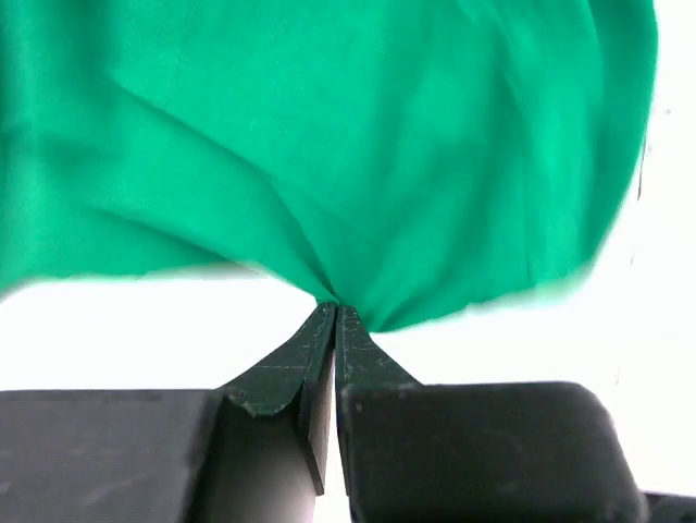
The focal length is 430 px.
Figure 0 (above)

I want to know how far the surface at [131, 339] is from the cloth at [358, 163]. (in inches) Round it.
~7 in
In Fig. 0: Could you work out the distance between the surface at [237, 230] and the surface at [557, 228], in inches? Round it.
~5 in
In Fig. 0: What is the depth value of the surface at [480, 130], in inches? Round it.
~7 in
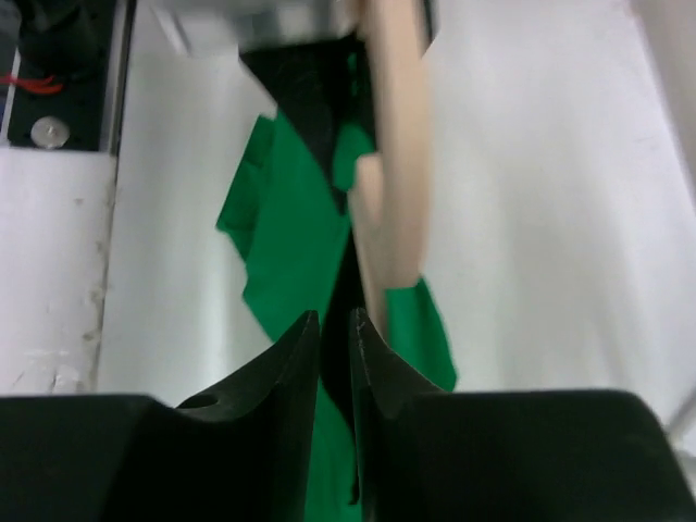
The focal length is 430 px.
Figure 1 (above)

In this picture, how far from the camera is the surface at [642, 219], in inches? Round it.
~21 in
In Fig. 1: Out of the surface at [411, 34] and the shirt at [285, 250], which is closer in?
The surface at [411, 34]
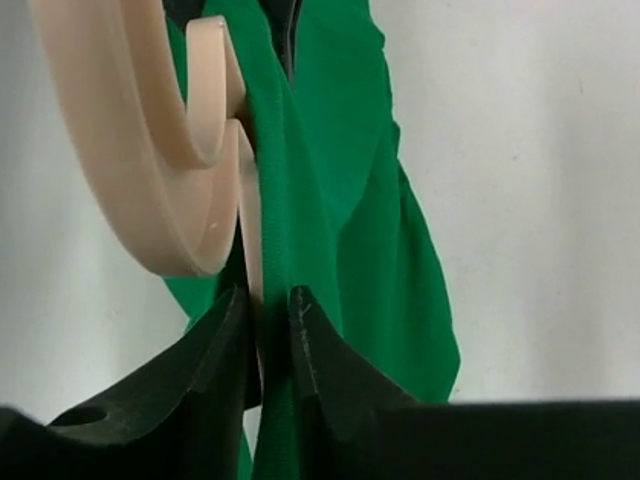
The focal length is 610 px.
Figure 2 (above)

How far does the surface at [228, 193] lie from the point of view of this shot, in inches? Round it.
~4 in
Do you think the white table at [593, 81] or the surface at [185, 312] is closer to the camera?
The surface at [185, 312]
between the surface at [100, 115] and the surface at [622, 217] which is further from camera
The surface at [622, 217]
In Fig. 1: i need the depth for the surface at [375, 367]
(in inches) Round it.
~4 in
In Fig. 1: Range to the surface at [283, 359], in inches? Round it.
~4 in
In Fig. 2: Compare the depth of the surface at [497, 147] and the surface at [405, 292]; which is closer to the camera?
The surface at [405, 292]
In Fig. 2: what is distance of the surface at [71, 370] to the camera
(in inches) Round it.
~14 in
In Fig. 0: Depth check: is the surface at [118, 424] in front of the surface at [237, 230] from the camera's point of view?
Yep
